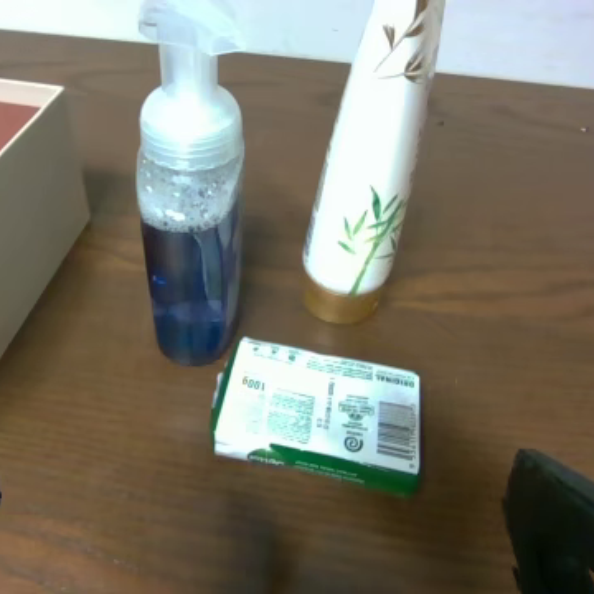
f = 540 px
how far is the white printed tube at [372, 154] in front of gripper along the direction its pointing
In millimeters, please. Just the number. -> 164
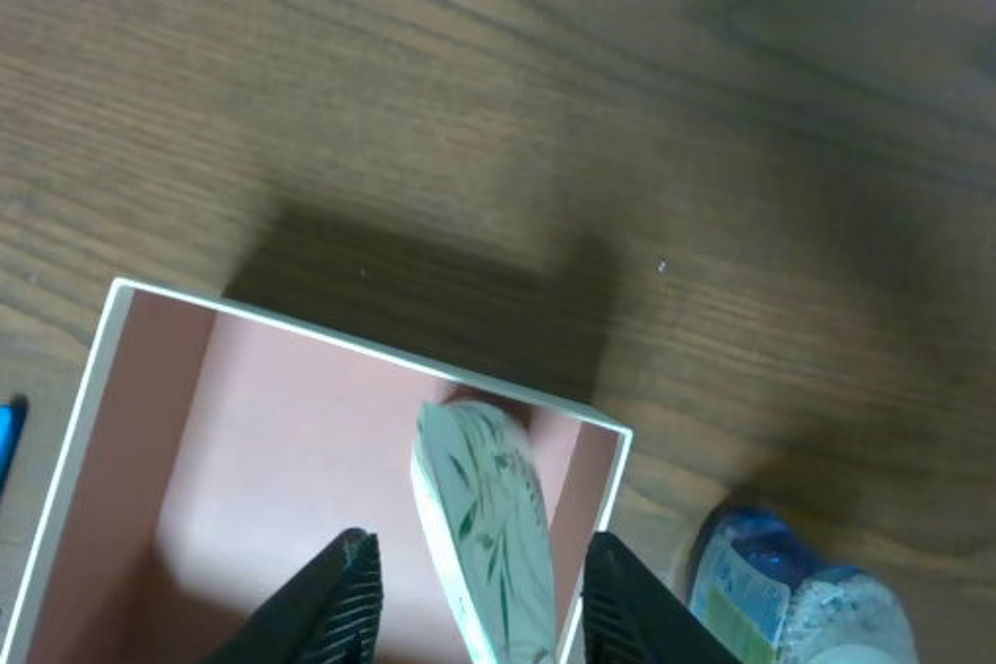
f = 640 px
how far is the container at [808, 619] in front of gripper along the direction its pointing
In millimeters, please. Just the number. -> 85
